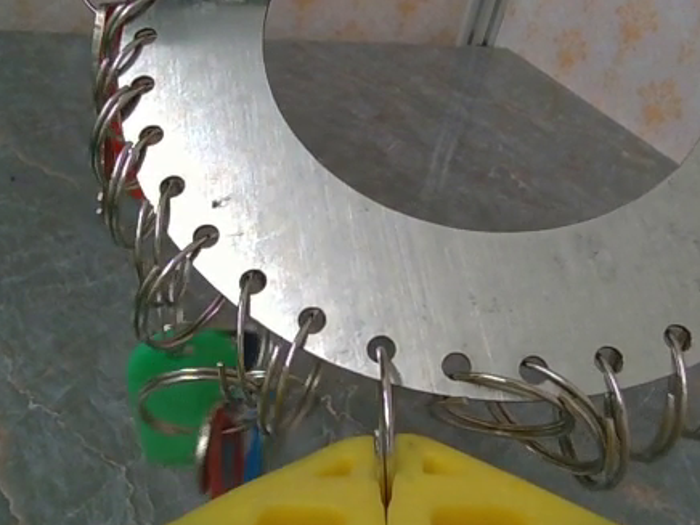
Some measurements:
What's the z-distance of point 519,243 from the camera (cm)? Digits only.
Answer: 10.5
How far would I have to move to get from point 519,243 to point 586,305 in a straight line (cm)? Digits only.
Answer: 1.5
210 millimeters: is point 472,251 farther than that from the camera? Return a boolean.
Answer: false
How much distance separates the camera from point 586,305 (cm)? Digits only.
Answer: 9.9
